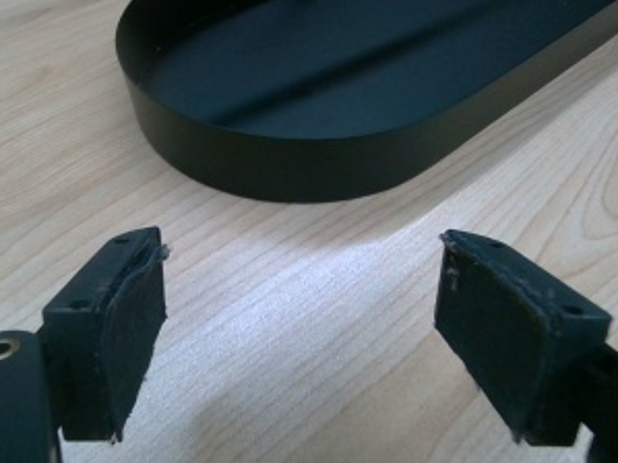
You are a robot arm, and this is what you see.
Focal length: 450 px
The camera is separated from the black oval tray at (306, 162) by 15cm.
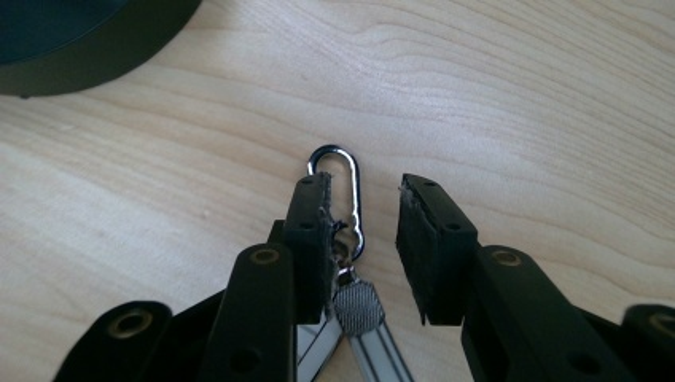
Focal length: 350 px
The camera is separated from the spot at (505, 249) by 8cm.
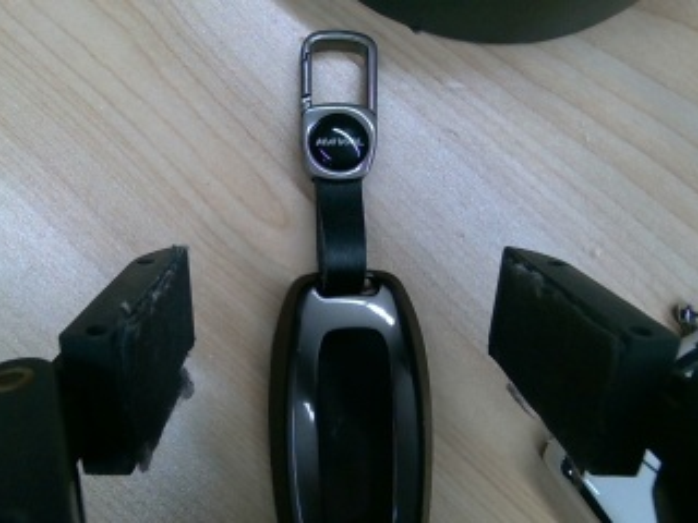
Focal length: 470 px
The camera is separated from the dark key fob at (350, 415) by 11cm.
